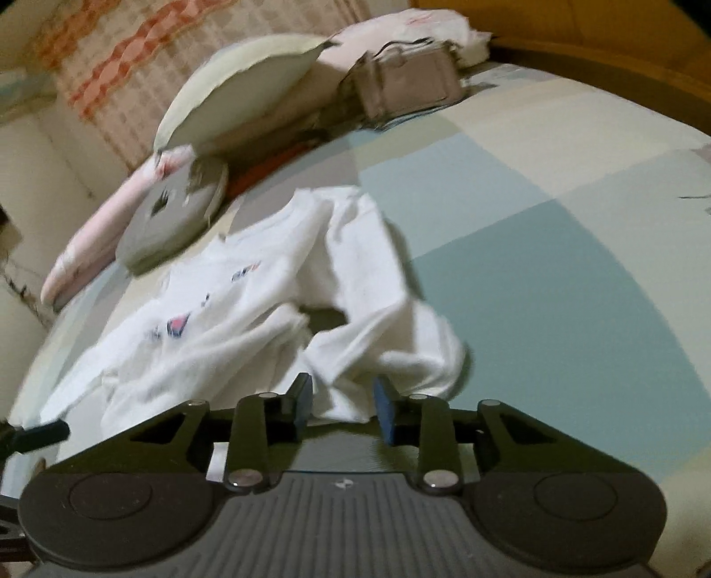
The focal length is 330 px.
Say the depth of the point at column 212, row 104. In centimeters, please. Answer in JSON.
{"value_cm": 52.6}
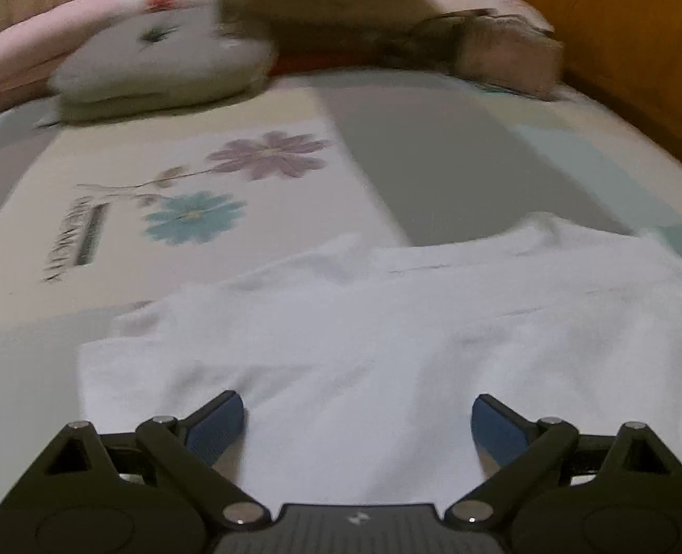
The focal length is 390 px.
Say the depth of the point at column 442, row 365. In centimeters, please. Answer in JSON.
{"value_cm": 16.2}
